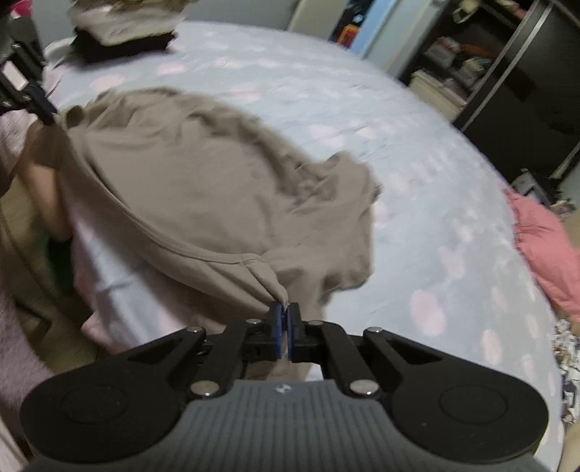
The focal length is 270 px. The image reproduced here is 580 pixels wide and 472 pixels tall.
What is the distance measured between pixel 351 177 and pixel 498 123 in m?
2.207

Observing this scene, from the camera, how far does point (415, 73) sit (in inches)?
77.73

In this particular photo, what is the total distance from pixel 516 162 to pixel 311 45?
6.161ft

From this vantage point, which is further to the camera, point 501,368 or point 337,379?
point 501,368

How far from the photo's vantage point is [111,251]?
8.98 inches

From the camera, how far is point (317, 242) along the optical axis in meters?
0.310

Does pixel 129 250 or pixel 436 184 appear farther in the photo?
pixel 436 184

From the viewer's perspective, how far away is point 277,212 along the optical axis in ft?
1.045

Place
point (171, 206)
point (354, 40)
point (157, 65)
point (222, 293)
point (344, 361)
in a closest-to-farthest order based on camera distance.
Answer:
point (344, 361) < point (222, 293) < point (171, 206) < point (157, 65) < point (354, 40)

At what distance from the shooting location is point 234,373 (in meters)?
0.065

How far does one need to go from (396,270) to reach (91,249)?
373 mm

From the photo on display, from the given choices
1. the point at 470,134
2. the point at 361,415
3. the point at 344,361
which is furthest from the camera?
the point at 470,134

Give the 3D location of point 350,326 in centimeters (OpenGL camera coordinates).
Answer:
(6.5, -8.7, -27.7)

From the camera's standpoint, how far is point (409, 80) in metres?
2.050

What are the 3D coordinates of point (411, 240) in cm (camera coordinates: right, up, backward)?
(19.8, 0.7, -41.1)

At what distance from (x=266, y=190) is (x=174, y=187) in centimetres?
11.4

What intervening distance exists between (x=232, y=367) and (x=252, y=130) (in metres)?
0.353

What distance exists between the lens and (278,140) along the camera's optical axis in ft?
1.241

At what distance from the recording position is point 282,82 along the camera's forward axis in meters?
0.594

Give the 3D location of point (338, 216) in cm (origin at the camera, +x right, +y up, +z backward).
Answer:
(6.3, 3.7, -34.9)

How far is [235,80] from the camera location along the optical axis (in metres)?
0.508

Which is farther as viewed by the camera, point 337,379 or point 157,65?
point 157,65

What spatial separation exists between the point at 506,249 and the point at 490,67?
209.7cm
